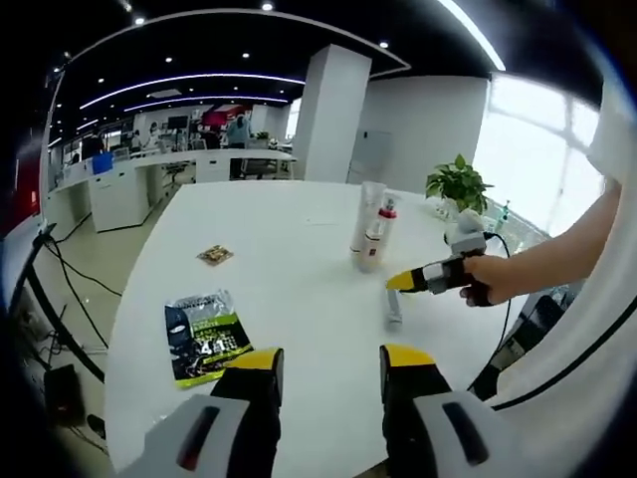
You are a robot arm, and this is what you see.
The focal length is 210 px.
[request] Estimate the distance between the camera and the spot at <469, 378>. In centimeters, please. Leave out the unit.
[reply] 22.9
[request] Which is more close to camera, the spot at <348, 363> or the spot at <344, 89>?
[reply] spot at <348, 363>
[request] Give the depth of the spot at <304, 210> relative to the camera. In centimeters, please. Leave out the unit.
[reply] 72.8
